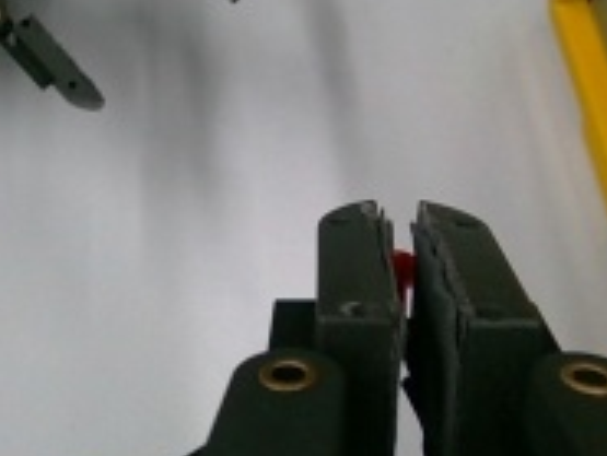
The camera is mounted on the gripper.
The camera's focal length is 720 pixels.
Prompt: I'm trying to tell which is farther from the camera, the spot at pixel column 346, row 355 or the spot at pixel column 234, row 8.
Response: the spot at pixel column 234, row 8

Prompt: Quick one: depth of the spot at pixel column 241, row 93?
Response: 38.0 centimeters

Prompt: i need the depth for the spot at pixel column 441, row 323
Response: 8.3 centimeters

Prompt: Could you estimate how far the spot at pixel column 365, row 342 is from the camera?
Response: 7.6 centimeters

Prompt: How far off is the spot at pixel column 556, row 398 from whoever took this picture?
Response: 6.6 centimeters

